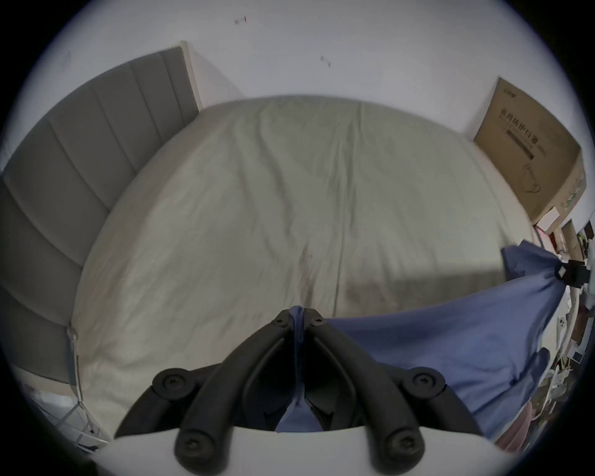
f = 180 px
Input: does the spot at pixel column 247, row 207 sit further than 43 centimetres away from the lens
(yes/no)
Output: no
Input: What's the straight distance from the spot at pixel column 247, row 207 over to the spot at pixel column 427, row 306, in centimeters? Number only.
Output: 29.5
Input: The spot at pixel column 387, row 379 — depth, in centimeters? Number only.
Output: 4.4
Input: What's the straight distance from the spot at pixel column 321, row 100 over to the spot at pixel column 199, row 149, in centimeters? Number only.
Output: 50.6
Input: Work out how far the spot at pixel column 427, row 306 is from the camera's viewpoint. Report lengths in centimeters. Number only.
Output: 18.0
Input: How far is the spot at pixel column 387, row 379 located from the spot at pixel column 341, row 88, in centimeters? Number only.
Output: 87.9
